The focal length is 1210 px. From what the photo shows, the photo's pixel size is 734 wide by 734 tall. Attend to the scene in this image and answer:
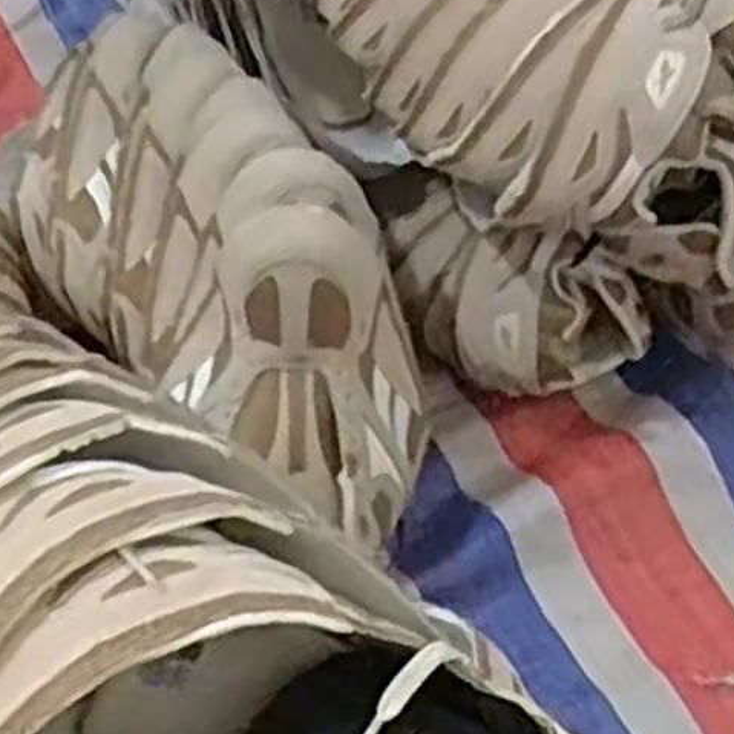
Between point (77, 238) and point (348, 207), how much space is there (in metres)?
0.18

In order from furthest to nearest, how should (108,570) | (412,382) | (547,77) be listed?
(412,382) > (547,77) > (108,570)

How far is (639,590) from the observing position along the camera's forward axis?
806 mm

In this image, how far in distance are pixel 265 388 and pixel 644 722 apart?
312mm

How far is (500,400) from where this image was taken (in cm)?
89.0

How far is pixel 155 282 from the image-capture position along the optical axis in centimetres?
78.2

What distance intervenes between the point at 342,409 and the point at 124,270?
0.588 feet

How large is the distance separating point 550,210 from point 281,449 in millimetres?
213

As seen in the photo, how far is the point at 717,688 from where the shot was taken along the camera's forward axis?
76.4 centimetres

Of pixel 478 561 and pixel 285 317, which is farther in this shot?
pixel 478 561

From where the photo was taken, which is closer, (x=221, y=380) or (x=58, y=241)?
(x=221, y=380)

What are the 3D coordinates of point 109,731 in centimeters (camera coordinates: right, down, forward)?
(-9.9, 14.1, 47.5)

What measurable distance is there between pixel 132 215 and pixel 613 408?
0.37 m

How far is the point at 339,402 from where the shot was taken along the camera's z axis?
0.73m

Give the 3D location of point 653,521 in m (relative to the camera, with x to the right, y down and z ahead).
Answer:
(0.197, 0.106, 0.825)

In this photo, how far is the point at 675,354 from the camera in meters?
0.88

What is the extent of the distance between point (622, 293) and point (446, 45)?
0.23 metres

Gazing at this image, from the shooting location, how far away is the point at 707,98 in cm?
67.7

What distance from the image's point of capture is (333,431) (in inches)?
28.46

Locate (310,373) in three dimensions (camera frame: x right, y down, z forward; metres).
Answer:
(-0.034, 0.004, 0.720)

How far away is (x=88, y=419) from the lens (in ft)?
1.56

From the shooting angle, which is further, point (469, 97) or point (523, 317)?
point (523, 317)

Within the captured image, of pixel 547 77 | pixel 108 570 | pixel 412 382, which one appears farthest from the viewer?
pixel 412 382
